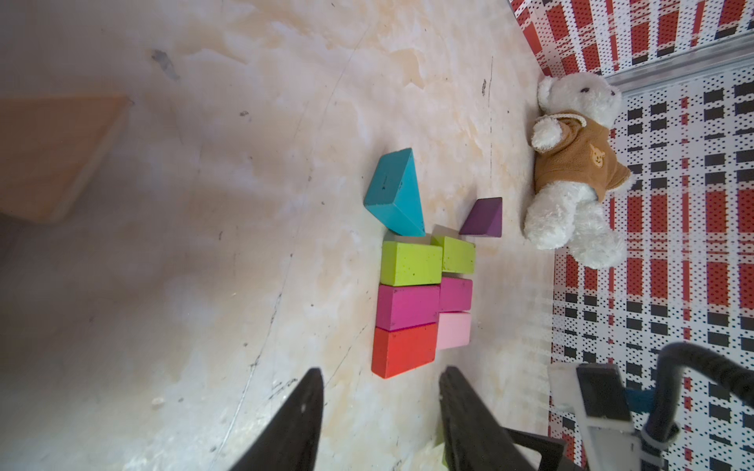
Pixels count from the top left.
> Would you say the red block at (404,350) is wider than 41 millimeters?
No
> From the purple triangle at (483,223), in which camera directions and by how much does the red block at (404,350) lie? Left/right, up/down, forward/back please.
88 millimeters left, 90 millimeters down and 80 millimeters back
